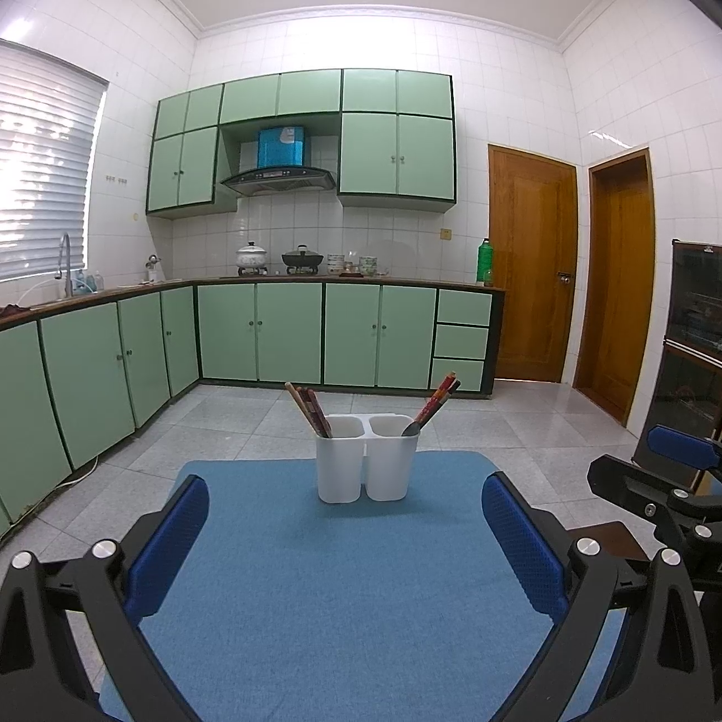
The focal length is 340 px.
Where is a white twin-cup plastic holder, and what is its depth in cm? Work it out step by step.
Position in the image: (374, 435)
Edges: (316, 459), (412, 457)
Apparent size = sqrt((412 - 316)^2 + (459 - 457)^2) = 96 px
Actual size ≈ 14.0 cm
Depth = focal length * actual size / apparent size = 340 * 14.0 / 96 = 49.6 cm
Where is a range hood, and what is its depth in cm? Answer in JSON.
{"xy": [275, 179], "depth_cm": 200.6}
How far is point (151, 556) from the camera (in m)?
0.07
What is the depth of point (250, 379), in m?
2.37
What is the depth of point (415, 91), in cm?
169.3
